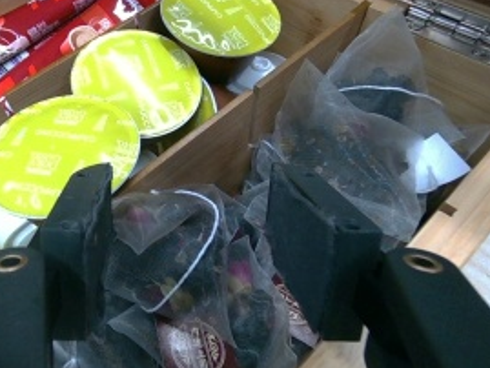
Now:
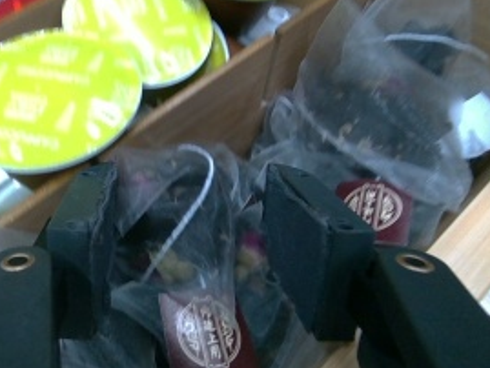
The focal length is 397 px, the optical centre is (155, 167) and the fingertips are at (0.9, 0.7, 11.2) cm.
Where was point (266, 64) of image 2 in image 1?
[249, 113]
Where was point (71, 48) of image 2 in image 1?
[80, 110]
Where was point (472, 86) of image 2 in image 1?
[430, 127]
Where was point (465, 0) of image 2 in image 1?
[417, 54]
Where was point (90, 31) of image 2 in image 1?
[95, 94]
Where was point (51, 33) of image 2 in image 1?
[63, 97]
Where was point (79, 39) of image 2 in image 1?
[86, 101]
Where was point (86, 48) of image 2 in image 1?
[92, 109]
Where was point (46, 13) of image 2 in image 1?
[57, 78]
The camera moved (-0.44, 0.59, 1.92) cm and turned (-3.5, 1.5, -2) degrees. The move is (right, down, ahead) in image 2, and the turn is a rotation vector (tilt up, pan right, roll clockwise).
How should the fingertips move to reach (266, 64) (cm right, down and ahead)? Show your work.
Match in image 1: (249, 113)
Lens distortion: small
With the camera's turn undone = (249, 113) rotated by (3.5, -1.5, 2) degrees = (241, 92)
Shift in y = 92 - 64 = 28 px
Pixels from centre = 92 - 167 = -75 px
Depth = (focal length × move down - pixels from centre × move ahead) / shift = (397 × 0.59 - (-75) × 1.92) / 28 = (234.23 - (-144)) / 28 = 378.23 / 28 = 13.5 cm
Right of the camera = (x - centre x) × depth / focal length = (266 - 155) × 13.5 / 397 = 3.8 cm
Down from the camera = (y - centre y) × depth / focal length = (64 - 167) × 13.5 / 397 = -3.5 cm
Offset = (right, down, depth) - fingertips = (3.8, -3.5, 13.5) - (0.9, 0.7, 11.2) = (2.9, -4.2, 2.3) cm
Between the fingers? no
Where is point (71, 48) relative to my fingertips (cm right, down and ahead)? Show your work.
Match in image 1: (80, 110)
Lens distortion: small
With the camera's turn undone = (80, 110) rotated by (3.5, -1.5, 2) degrees = (71, 82)
Shift in y = 82 - 48 = 34 px
Pixels from centre = 82 - 167 = -85 px
Depth = (focal length × move down - pixels from centre × move ahead) / shift = (397 × 0.59 - (-85) × 1.92) / 34 = (234.23 - (-163.2)) / 34 = 397.43 / 34 = 11.7 cm
Right of the camera = (x - centre x) × depth / focal length = (71 - 155) × 11.7 / 397 = -2.5 cm
Down from the camera = (y - centre y) × depth / focal length = (48 - 167) × 11.7 / 397 = -3.5 cm
Offset = (right, down, depth) - fingertips = (-2.5, -3.5, 11.7) - (0.9, 0.7, 11.2) = (-3.4, -4.2, 0.5) cm
Between the fingers? no
